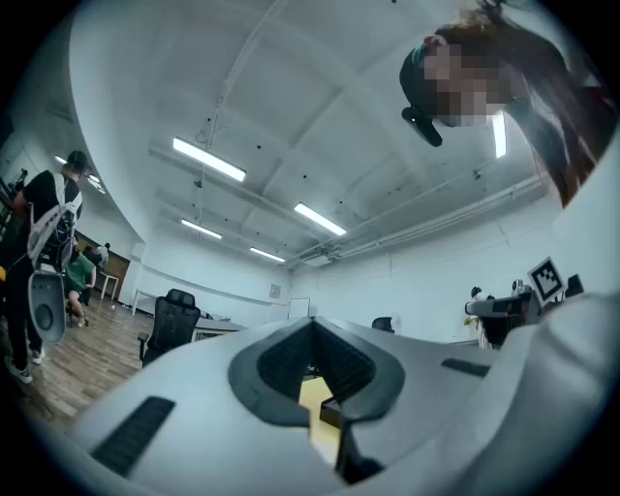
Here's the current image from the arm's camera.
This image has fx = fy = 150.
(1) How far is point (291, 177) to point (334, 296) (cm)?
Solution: ~326.4 cm
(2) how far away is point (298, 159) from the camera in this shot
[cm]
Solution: ~236.4 cm
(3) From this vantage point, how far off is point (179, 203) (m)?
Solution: ~3.195 m
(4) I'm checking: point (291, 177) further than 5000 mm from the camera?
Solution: no
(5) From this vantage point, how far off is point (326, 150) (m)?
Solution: ~2.238 m
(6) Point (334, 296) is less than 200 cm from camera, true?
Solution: no
